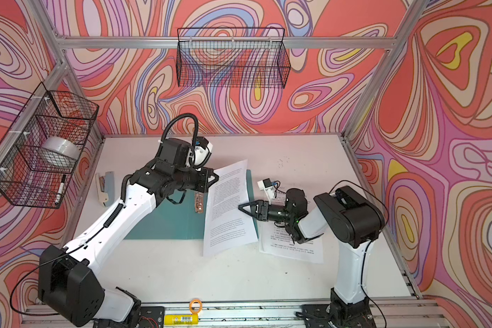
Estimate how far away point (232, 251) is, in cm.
88.1
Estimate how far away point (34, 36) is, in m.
0.830
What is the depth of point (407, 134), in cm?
89.1
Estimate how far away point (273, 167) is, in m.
1.117
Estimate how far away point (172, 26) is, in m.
0.907
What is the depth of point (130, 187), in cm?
53.6
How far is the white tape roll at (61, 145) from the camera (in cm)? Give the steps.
Physical span ≈ 11.8 cm
Opposite edges: (42, 138), (80, 152)
Apparent span = √((80 − 42)² + (152 − 138)²) = 40 px
Focal length ≈ 260 px
Depth = focal length × physical span / apparent span = 260 × 11.8 / 40 = 76.7 cm
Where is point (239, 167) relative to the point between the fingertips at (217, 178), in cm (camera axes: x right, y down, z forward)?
7.7, -2.8, 10.8
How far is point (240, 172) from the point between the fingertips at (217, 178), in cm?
14.2
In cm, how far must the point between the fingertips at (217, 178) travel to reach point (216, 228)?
18.6
